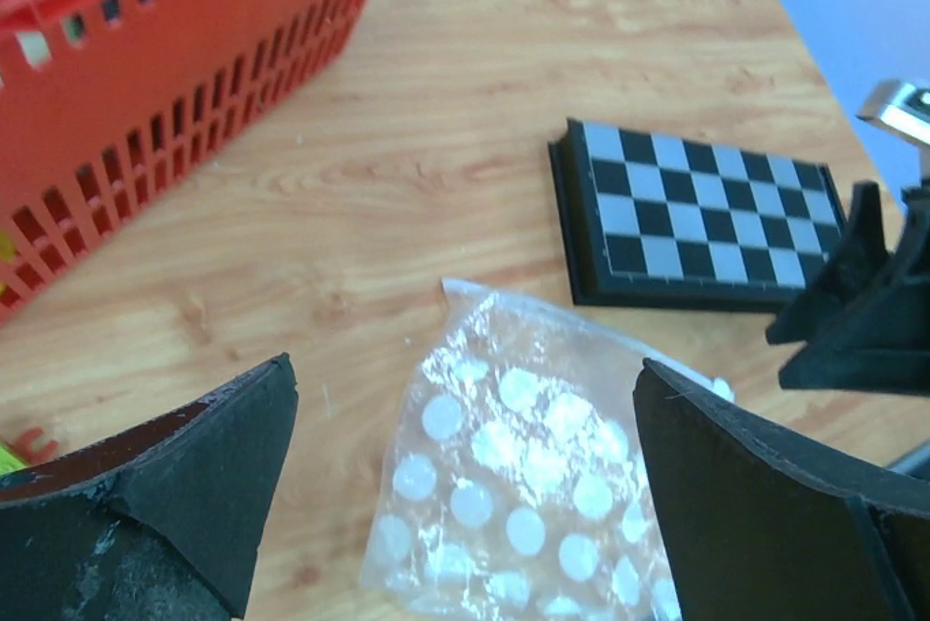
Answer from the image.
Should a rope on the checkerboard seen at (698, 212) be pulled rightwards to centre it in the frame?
No.

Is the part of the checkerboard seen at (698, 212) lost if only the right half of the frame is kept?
No.

